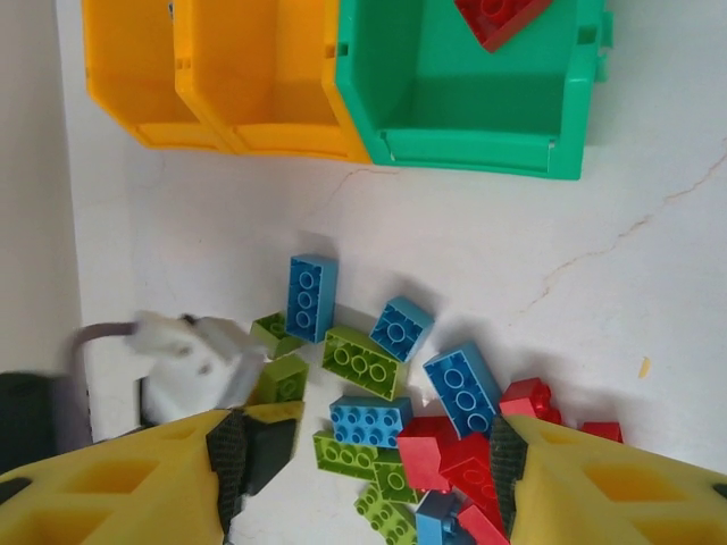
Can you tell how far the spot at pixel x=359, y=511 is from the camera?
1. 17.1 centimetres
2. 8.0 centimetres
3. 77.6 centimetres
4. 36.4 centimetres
4.
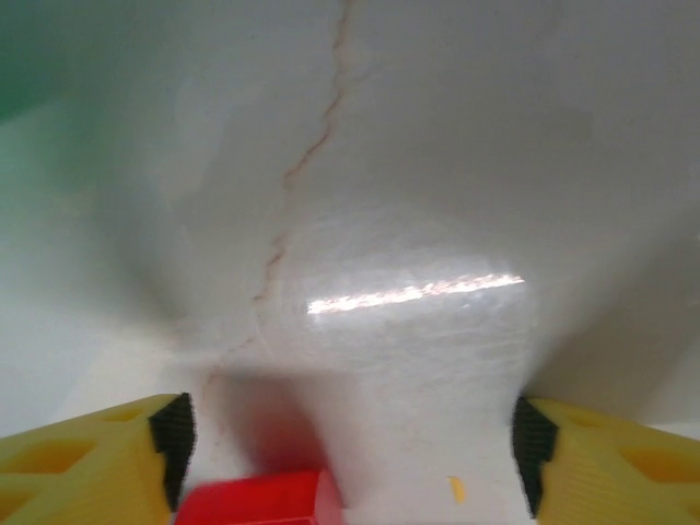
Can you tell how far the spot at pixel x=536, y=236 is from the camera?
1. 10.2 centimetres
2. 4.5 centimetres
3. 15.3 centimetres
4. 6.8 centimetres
4.
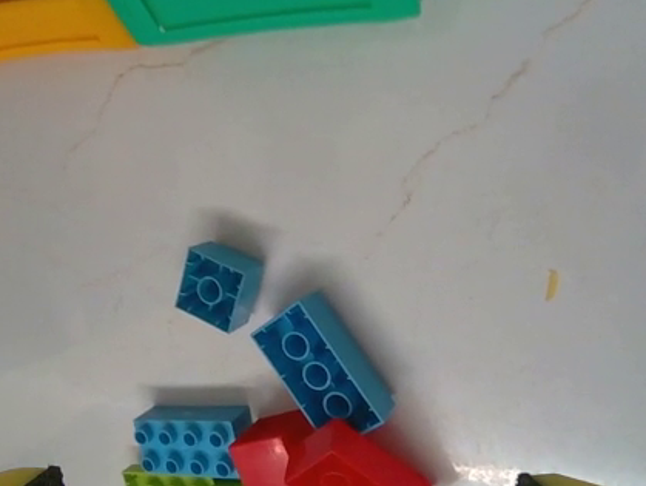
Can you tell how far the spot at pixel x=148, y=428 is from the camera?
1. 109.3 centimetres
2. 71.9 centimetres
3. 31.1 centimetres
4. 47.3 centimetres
3.
